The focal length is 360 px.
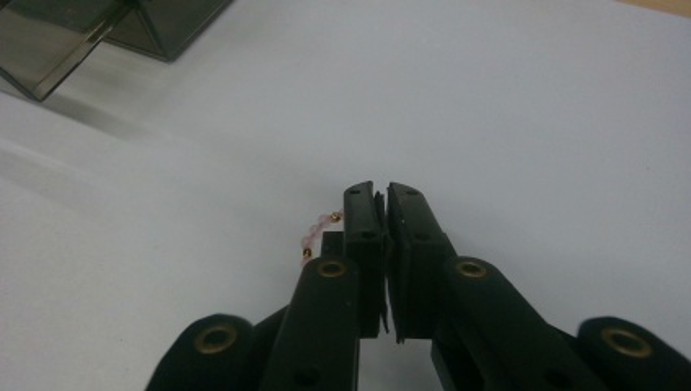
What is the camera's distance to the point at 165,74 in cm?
20.0

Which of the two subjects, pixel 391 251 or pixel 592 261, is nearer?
pixel 391 251

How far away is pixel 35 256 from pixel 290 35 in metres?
0.17

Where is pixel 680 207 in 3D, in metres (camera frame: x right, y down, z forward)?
(0.153, 0.006, 0.161)

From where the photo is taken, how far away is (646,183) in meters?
0.17

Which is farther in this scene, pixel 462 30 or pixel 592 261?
pixel 462 30

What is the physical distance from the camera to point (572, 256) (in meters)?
0.15

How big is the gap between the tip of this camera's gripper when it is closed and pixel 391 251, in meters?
0.03

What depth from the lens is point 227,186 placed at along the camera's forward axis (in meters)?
0.16

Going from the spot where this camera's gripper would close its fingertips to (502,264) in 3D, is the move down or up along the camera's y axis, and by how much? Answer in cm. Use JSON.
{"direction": "down", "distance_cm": 2.3}

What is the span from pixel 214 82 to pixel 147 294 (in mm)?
118

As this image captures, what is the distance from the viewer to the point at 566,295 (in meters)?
0.14

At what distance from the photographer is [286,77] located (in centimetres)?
20.0

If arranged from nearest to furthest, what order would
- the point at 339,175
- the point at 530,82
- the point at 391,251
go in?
1. the point at 391,251
2. the point at 339,175
3. the point at 530,82

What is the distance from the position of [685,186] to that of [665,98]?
59mm

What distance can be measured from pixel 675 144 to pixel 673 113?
2.3cm

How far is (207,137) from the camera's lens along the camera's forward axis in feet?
0.58

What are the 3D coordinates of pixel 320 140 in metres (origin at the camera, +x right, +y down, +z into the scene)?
(-0.012, -0.027, 0.178)

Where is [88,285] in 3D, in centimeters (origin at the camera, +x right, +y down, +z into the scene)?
(-10.3, 3.6, 14.1)

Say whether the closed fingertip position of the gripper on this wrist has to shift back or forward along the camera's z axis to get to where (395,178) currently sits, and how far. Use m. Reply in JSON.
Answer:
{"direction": "forward", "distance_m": 0.056}

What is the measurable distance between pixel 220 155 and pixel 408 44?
13.0cm

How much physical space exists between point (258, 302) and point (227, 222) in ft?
0.13

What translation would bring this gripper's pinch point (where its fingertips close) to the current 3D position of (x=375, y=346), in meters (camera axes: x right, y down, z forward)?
(0.003, 0.050, 0.019)

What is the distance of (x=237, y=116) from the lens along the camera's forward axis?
0.19 meters

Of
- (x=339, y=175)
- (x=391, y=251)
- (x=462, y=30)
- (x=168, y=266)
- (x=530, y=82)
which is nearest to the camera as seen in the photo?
(x=391, y=251)

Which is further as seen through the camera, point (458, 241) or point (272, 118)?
point (272, 118)

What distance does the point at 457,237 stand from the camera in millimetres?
153
